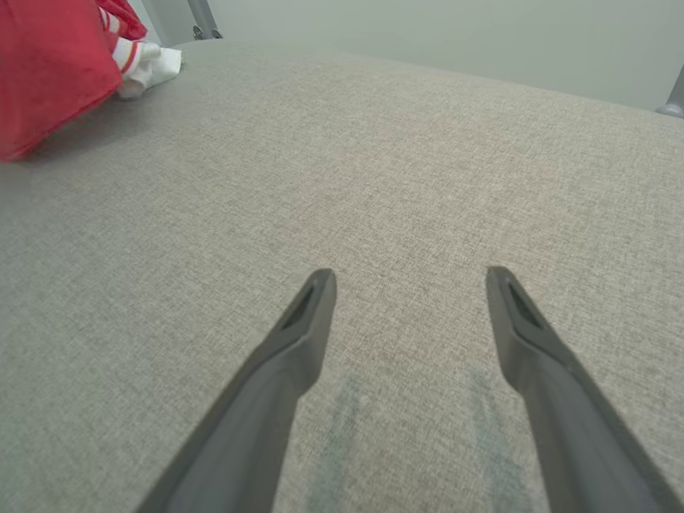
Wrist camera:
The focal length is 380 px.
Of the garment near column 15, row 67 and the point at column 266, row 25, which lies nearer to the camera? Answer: the garment near column 15, row 67
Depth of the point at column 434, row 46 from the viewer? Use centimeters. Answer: 63.2 centimeters
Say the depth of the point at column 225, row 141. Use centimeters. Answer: 28.5 centimeters
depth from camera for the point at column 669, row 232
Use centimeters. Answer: 16.3 centimeters
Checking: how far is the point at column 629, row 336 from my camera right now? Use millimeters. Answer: 134 millimeters
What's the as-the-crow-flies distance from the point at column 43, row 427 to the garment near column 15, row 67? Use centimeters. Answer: 23.4 centimeters
